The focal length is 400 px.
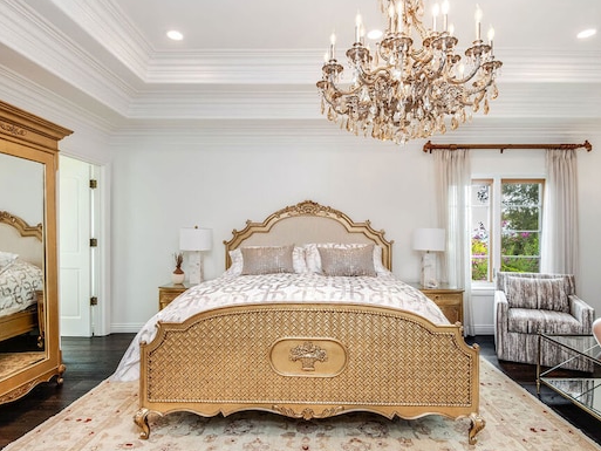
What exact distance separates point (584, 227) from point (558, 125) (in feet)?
4.10

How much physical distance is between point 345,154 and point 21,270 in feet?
11.3

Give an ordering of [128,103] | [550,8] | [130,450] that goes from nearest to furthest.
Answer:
[130,450] → [550,8] → [128,103]

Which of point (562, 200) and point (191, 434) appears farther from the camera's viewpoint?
point (562, 200)

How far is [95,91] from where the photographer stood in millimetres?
3697

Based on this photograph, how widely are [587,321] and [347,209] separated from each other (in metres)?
2.59

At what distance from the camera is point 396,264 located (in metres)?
4.78

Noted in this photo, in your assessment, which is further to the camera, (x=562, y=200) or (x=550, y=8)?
(x=562, y=200)

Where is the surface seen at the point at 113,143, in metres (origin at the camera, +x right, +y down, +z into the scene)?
(-2.30, -1.00, 4.84)

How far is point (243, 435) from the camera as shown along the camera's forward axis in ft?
7.79

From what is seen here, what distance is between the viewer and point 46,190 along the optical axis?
2.99m

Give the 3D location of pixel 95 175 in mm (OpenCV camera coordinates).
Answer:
(-2413, -590, 4646)

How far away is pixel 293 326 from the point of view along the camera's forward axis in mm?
2361

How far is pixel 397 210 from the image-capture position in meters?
4.82

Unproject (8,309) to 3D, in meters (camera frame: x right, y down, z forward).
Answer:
(-2.01, 0.58, 2.69)

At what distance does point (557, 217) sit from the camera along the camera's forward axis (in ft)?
15.2

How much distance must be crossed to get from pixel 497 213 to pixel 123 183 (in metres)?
4.60

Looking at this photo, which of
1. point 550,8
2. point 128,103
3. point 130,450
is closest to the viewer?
point 130,450

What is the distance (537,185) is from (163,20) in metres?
4.50

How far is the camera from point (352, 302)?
7.69 ft

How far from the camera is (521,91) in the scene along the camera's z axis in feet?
13.8

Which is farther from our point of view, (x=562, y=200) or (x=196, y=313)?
(x=562, y=200)

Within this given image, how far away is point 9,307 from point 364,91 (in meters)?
2.78
